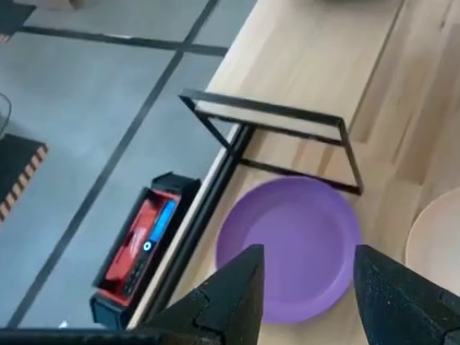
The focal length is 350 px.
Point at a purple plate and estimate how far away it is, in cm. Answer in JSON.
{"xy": [292, 216], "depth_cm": 49.7}
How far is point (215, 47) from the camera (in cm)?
211.4
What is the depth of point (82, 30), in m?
2.660
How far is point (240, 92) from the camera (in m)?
0.423
